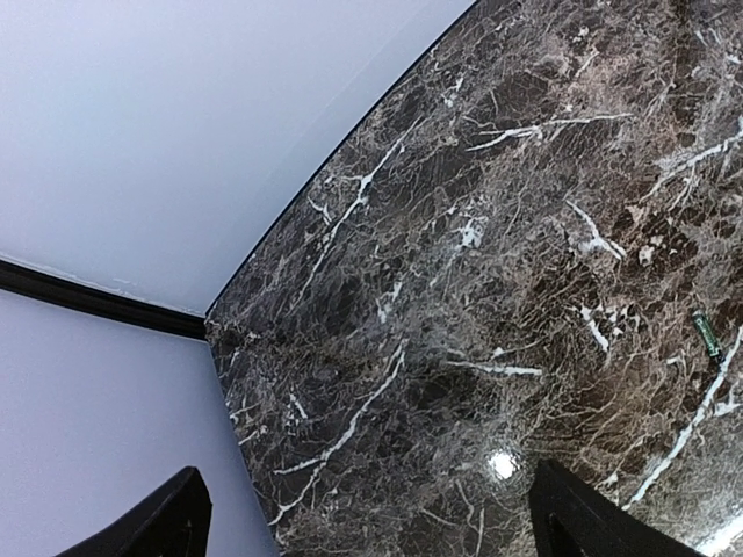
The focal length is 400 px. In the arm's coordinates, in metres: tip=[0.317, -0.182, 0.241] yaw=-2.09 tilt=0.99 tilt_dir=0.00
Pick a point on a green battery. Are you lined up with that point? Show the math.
Green battery: pixel (700, 319)
Where the gripper would land if it went straight down: (554, 440)
Error right in the image ≈ 0.125 m
Error up in the image ≈ 0.064 m
Image right, in the arm's axes = (cos(yaw), sin(yaw)) = (cos(-2.09), sin(-2.09)) = (-0.496, -0.868)
Image up, in the arm's axes = (-sin(yaw), cos(yaw)) = (0.868, -0.496)
Move = error right × image right + error up × image up = 0.125 × (-0.496, -0.868) + 0.064 × (0.868, -0.496) = (-0.006, -0.140) m
New position = tip + move = (0.317, -0.182) + (-0.006, -0.140) = (0.311, -0.322) m
Distance to move = √((-0.006)² + (-0.140)²) = 0.140 m
Lined up (within 0.02 m)? 0.140 ≥ 0.02, so no
